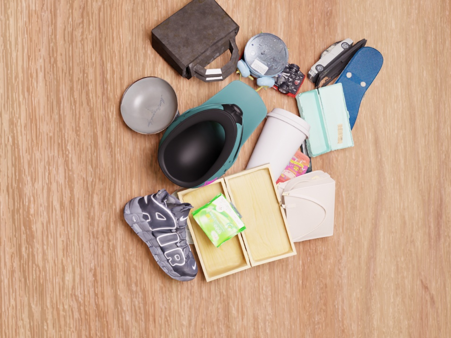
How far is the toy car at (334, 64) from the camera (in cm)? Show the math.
Edge pixels: (358, 41), (317, 88)
Actual span across the line of sight ≈ 18.0 cm
Apparent span = √((358 − 317)² + (88 − 41)²) = 62 px
Focal length ≈ 430 px
Distance from the camera = focal length × actual span ÷ apparent span = 430 × 18.0 ÷ 62 = 124.8 cm
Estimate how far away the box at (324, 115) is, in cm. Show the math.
Edge pixels: (318, 88), (332, 150)
Actual span across the line of sight ≈ 18.1 cm
Apparent span = √((332 − 318)² + (150 − 88)²) = 64 px
Distance from the camera = focal length × actual span ÷ apparent span = 430 × 18.1 ÷ 64 = 121.6 cm
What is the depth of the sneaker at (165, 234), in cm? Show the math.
Edge pixels: (133, 198), (193, 278)
Actual span across the line of sight ≈ 24.7 cm
Apparent span = √((193 − 133)² + (278 − 198)²) = 100 px
Distance from the camera = focal length × actual span ÷ apparent span = 430 × 24.7 ÷ 100 = 106.2 cm
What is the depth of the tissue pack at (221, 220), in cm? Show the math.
Edge pixels: (207, 202), (232, 237)
Actual span across the line of sight ≈ 10.7 cm
Apparent span = √((232 − 207)² + (237 − 202)²) = 43 px
Distance from the camera = focal length × actual span ÷ apparent span = 430 × 10.7 ÷ 43 = 107.0 cm
